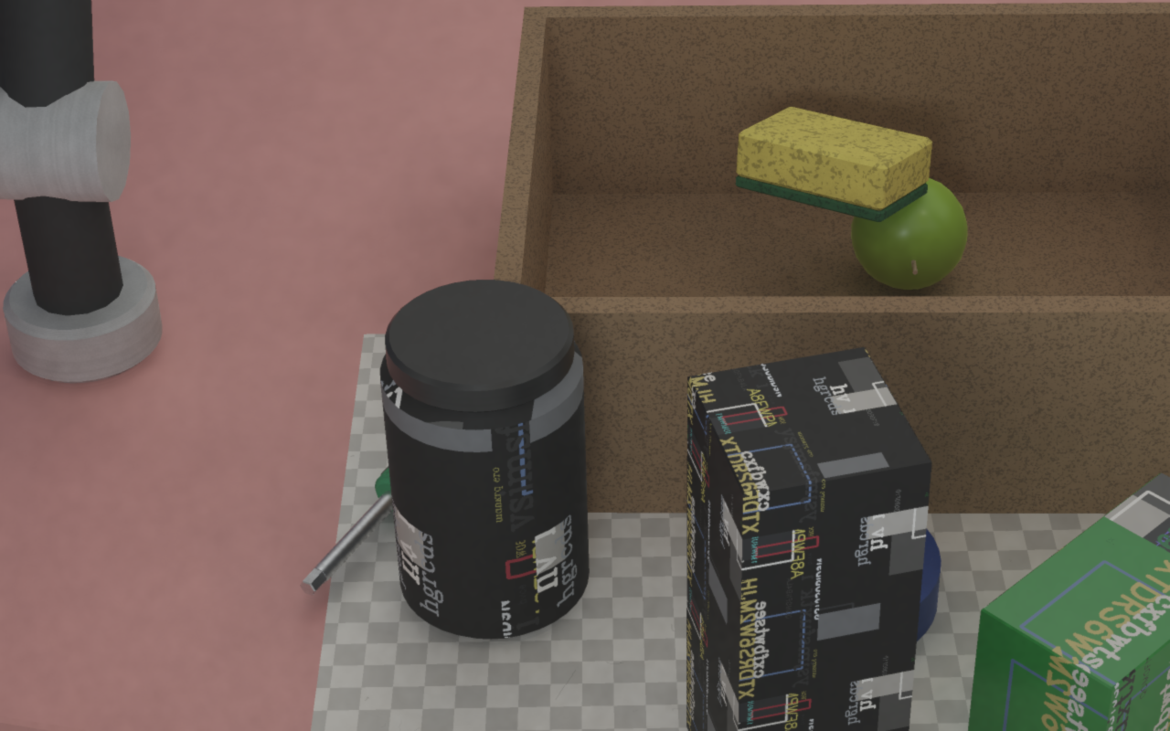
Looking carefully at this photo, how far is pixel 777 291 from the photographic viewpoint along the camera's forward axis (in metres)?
1.260

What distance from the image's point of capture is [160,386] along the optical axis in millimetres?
1208

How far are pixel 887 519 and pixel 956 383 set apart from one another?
0.743 ft

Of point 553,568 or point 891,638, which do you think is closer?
point 891,638

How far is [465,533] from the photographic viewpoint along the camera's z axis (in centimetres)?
100.1

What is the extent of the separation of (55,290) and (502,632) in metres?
0.329

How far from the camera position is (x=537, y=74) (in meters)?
1.224

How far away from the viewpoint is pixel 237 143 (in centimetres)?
140.8

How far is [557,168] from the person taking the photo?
4.381ft

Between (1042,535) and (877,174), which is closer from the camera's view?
(1042,535)

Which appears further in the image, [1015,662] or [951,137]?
[951,137]

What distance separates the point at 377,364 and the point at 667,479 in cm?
19.9

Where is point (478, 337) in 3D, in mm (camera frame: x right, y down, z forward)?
(-46, -12, 985)

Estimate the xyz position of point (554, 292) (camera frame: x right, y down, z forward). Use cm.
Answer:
(-1.7, -4.0, 126.4)

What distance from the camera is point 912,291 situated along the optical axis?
1.257 metres

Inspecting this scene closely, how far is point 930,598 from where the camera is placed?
1033 millimetres

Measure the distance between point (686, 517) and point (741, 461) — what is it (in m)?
0.275

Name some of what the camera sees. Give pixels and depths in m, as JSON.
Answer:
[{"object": "sponge", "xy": [834, 164], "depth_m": 1.179}, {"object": "box", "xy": [803, 547], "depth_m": 0.848}]
